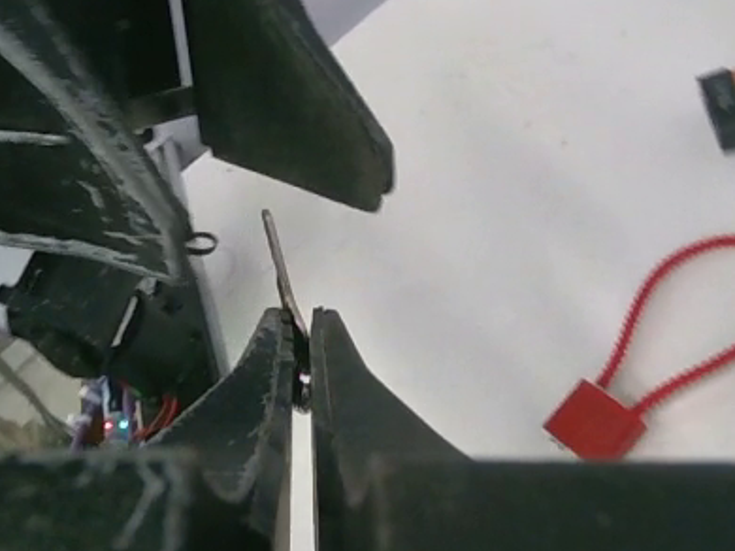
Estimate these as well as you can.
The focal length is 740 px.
**Question:** the depth at the surface at (490,138)? Tell me briefly.
**Answer:** That's 50.1 centimetres.

**Question:** the surface at (624,450) or the surface at (200,431) nearer to camera
Tell me briefly.
**Answer:** It's the surface at (200,431).

**Question:** For this image, determine the depth of the surface at (702,125). Tell me briefly.
**Answer:** I'd estimate 41.5 centimetres.

**Question:** how far is the surface at (357,227) from the surface at (441,70) in real life
Tell me briefly.
**Answer:** Approximately 14.7 centimetres.

